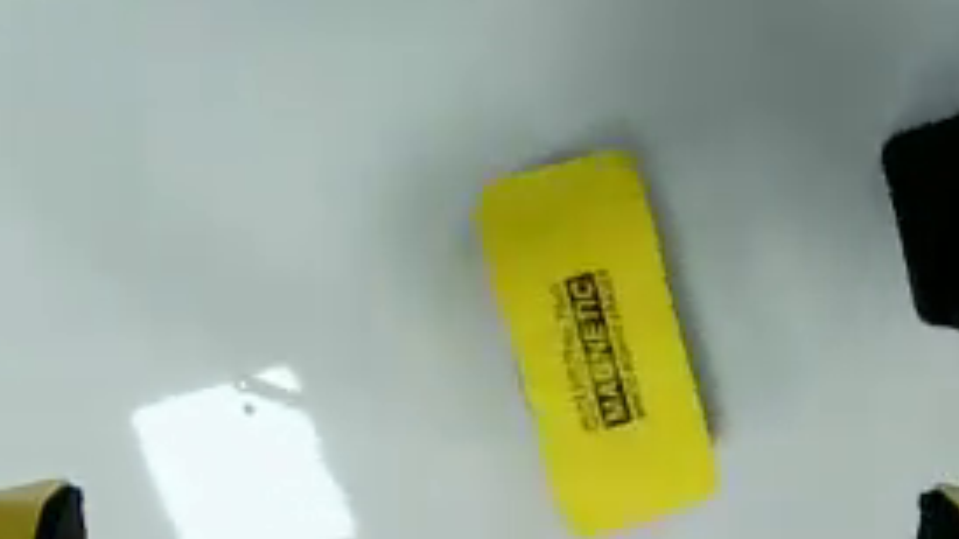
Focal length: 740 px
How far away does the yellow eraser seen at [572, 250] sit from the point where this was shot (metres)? I'd estimate 0.206 metres.
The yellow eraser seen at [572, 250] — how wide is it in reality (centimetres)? Approximately 4.7 centimetres.
